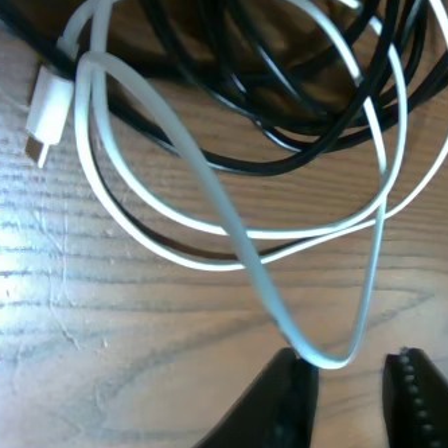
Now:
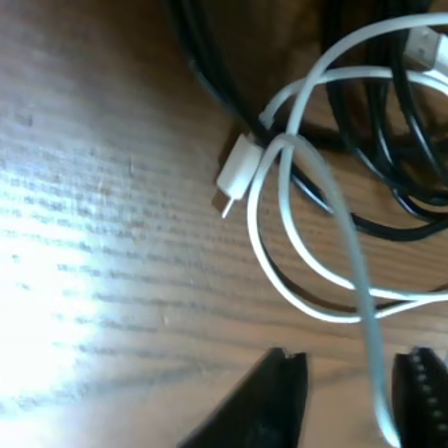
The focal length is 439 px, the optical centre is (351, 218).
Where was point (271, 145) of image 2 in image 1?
[80, 77]
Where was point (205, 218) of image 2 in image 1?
[29, 172]
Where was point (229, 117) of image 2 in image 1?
[24, 48]
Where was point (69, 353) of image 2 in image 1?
out of view
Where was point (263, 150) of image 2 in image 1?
[72, 83]
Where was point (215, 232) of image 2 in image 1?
[48, 187]
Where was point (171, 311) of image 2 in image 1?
[16, 281]
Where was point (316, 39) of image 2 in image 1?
out of view
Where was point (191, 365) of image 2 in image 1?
[60, 336]
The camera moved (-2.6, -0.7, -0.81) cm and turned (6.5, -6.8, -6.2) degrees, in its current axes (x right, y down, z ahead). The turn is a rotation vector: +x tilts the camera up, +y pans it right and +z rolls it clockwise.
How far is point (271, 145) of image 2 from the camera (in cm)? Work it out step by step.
Same point in image 1: (80, 77)
Lens distortion: small
With the camera's turn undone = (80, 77) rotated by (-6.5, 6.8, 6.2) degrees = (167, 114)
Parallax in x = 167 - 271 = -104 px
Pixels from centre = 167 - 351 = -184 px
Depth = (focal length · move right - pixels from centre · move ahead) / parallax = (439 · (-2.6) - (-184) · (-0.81)) / (-104) = (-1141.4 - 149.04) / (-104) = -1290.44 / (-104) = 12.4 cm
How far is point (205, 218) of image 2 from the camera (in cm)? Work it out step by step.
Same point in image 1: (29, 172)
Lens distortion: too large to triangulate
Estimated depth ≈ 13.6 cm
